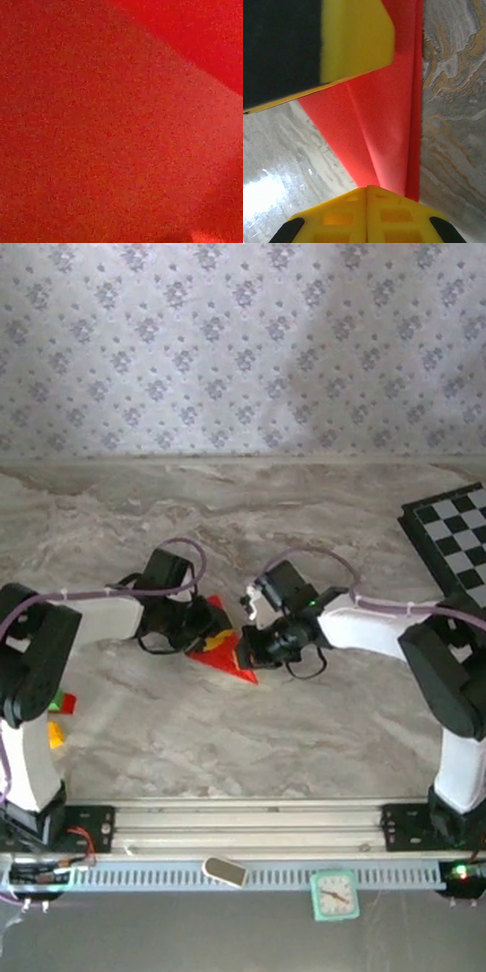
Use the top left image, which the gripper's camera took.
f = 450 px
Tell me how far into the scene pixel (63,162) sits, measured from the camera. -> 6.4 cm or so.
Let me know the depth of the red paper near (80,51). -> The camera is 5.7 cm from the red paper near (80,51).
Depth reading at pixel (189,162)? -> Pixel (189,162) sits about 7.5 cm away.
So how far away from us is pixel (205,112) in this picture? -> Roughly 7.2 cm.
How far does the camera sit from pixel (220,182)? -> 8.2 cm, roughly.
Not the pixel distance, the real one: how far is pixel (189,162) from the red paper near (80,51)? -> Just about 2.9 cm.
